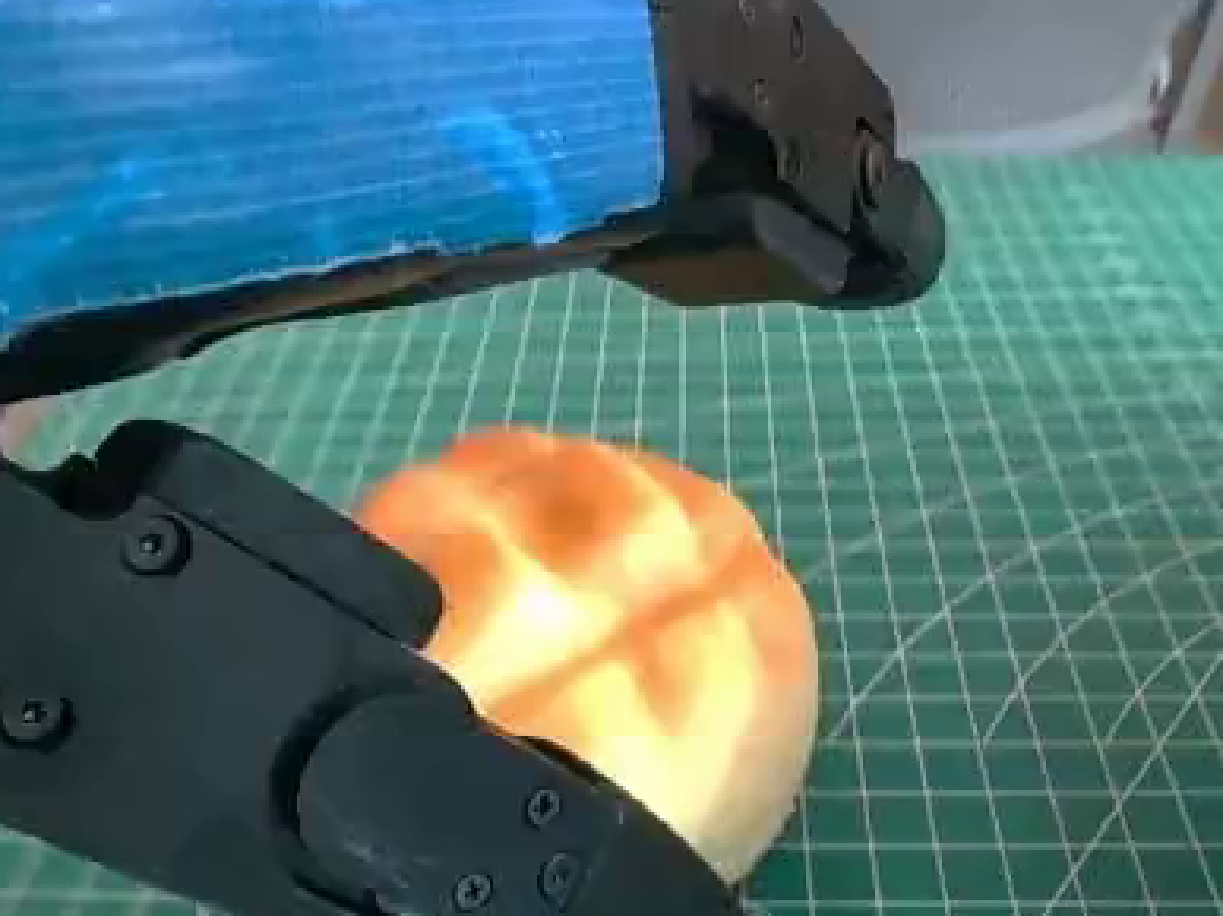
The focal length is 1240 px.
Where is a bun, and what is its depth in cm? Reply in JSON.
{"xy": [605, 642], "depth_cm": 16.0}
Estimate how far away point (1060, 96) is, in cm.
90.3
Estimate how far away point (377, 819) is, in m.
0.089
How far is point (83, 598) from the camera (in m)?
0.078
